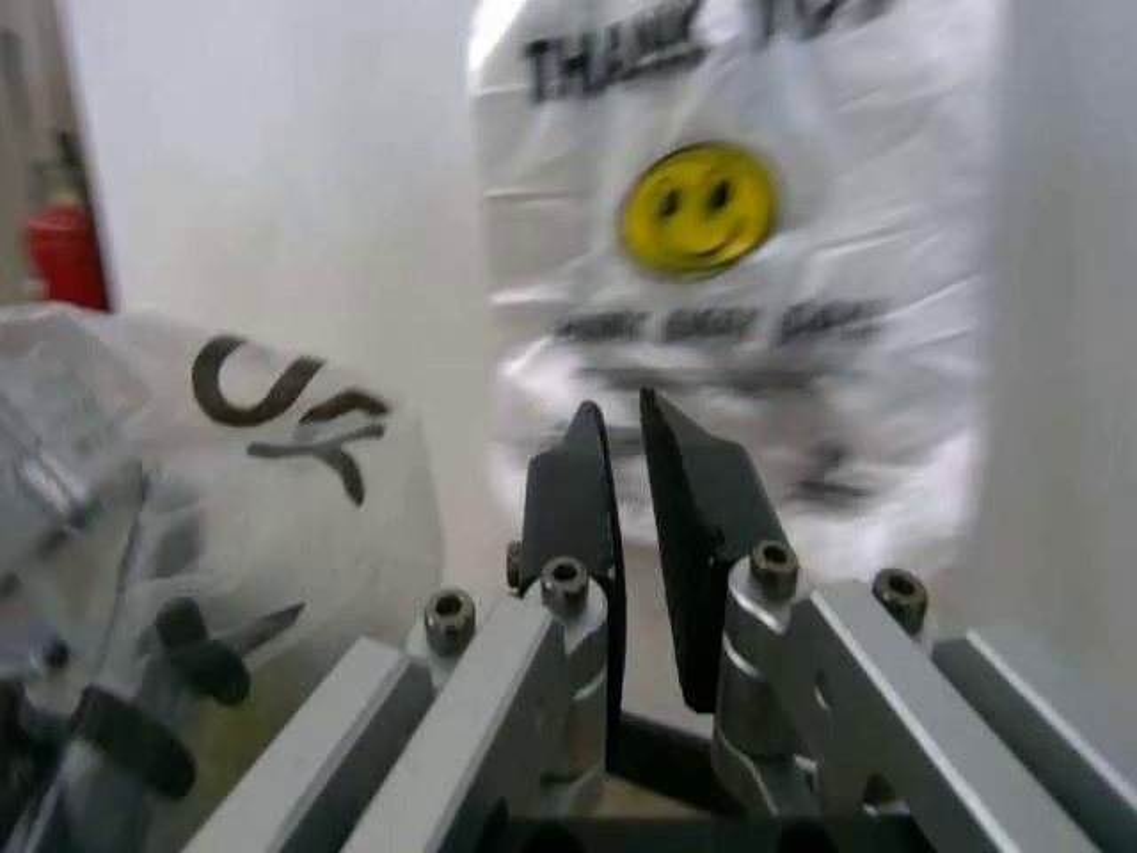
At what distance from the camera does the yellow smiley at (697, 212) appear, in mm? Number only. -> 377
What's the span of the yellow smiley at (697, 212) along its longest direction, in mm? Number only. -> 103
